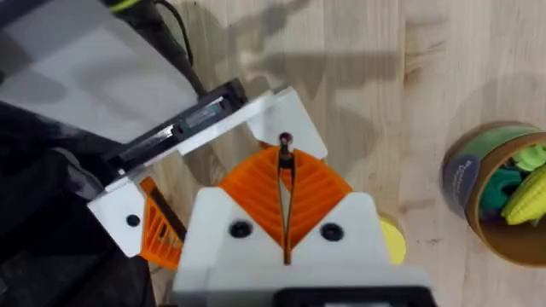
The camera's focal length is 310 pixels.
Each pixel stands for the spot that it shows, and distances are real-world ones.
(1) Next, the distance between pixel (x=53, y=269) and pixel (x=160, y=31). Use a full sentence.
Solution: Going straight from pixel (x=53, y=269) to pixel (x=160, y=31) covers 178.5 cm.
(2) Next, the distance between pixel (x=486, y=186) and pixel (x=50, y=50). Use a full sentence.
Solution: Going straight from pixel (x=486, y=186) to pixel (x=50, y=50) covers 39.7 cm.
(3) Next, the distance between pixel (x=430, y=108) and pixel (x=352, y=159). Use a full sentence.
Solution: Going straight from pixel (x=430, y=108) to pixel (x=352, y=159) covers 11.0 cm.
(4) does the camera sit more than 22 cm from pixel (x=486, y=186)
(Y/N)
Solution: Y.
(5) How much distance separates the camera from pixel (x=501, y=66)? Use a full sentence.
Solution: Pixel (x=501, y=66) is at a depth of 35.8 cm.
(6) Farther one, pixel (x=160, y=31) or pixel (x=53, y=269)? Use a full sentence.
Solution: Out of pixel (x=160, y=31) and pixel (x=53, y=269), the one further from the camera is pixel (x=53, y=269).
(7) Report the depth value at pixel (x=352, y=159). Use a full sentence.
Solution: The range from the camera to pixel (x=352, y=159) is 39.9 cm.
